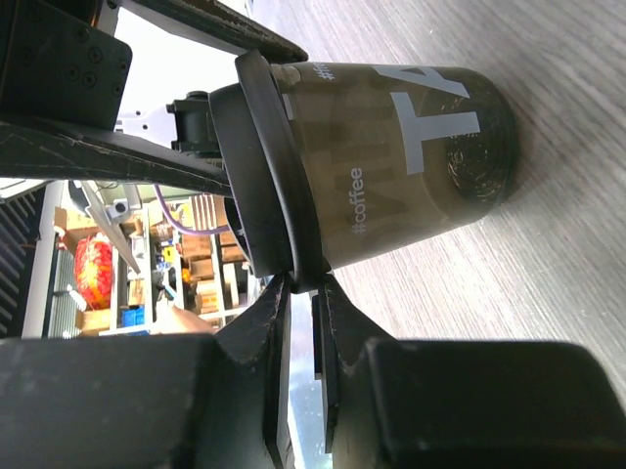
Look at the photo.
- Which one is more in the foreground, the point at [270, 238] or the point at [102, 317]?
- The nearer one is the point at [270, 238].
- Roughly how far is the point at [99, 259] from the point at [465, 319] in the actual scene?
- 402.1 cm
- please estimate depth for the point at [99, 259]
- It's roughly 360.6 cm from the lens.
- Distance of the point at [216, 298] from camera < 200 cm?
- Nope
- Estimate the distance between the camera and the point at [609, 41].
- Estimated at 11.2 cm.
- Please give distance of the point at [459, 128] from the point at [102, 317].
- ~407.0 cm
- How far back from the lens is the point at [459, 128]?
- I'd say 13.0 cm.
